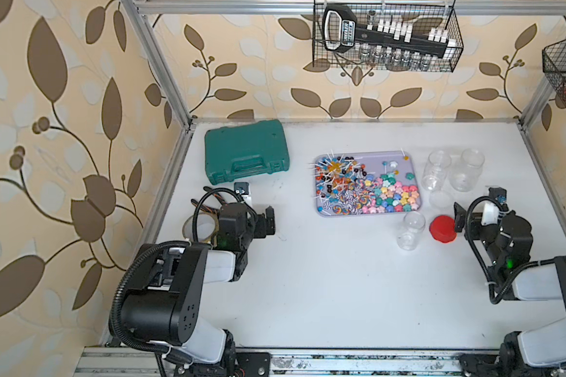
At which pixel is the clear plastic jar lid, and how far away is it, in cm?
(439, 200), 104.0 cm
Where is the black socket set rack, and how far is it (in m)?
(341, 30), 0.873 m
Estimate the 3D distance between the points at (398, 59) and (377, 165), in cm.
33.9
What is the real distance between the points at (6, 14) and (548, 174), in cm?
138.5
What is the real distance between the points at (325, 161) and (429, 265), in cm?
41.9
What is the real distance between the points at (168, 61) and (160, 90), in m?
0.10
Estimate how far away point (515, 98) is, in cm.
118.6
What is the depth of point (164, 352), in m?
0.50
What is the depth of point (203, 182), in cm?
105.0
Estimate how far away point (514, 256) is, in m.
0.72
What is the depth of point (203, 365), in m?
0.64
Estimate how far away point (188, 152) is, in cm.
114.8
